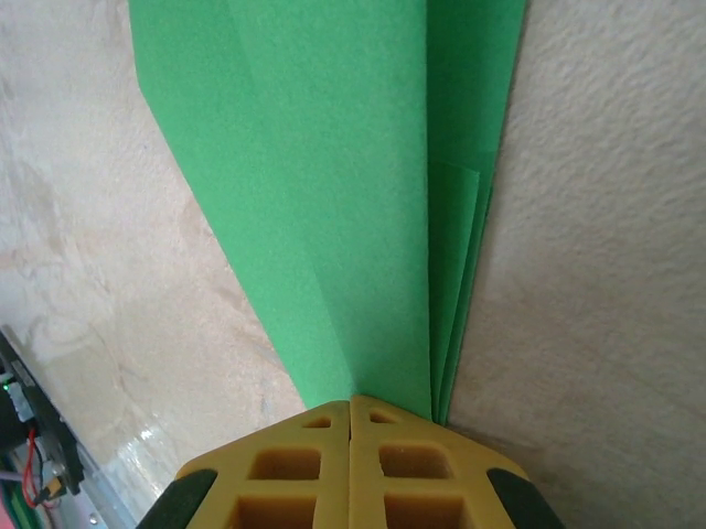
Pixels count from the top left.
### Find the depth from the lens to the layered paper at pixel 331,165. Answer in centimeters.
about 7.5 cm

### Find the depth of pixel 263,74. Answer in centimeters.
about 8.0 cm

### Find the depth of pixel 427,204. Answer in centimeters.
about 6.6 cm

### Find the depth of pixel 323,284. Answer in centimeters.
about 8.6 cm

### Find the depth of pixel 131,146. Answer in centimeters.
about 12.7 cm

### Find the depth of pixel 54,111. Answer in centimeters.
about 16.1 cm

